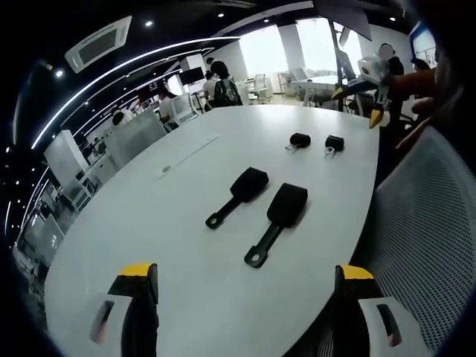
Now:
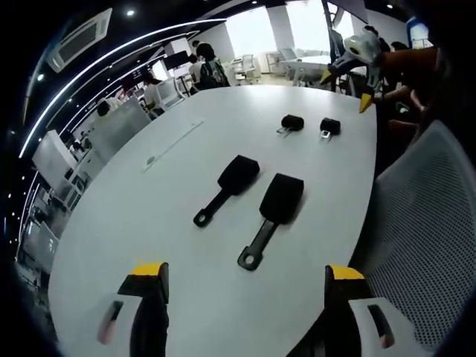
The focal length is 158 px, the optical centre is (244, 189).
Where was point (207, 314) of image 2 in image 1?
[210, 308]
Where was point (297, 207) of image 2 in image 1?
[301, 213]
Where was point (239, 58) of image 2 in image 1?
[252, 77]
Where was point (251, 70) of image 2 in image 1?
[264, 90]
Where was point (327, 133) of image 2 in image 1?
[331, 149]
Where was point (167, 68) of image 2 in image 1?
[182, 84]
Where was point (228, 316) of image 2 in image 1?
[231, 311]
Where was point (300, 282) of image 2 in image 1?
[302, 280]
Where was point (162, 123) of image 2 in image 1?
[177, 137]
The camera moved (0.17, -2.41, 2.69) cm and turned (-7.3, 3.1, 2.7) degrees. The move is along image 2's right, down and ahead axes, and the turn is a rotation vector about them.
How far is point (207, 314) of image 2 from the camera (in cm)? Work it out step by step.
Same point in image 1: (210, 308)
Lens distortion: too large to triangulate
Depth ≈ 16.3 cm
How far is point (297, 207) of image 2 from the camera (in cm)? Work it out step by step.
Same point in image 1: (301, 213)
Lens distortion: small
Corrected for the turn = (301, 213) rotated by (7.3, -3.1, -2.7) degrees = (292, 190)
Shift in y = 190 - 207 = -17 px
Pixels from centre = 190 - 189 = 1 px
Depth = (focal length · move down - pixels from centre · move ahead) / shift = (158 · (-2.41) - 1 · 2.69) / (-17) = (-380.78 - 2.69) / (-17) = -383.47 / (-17) = 22.6 cm
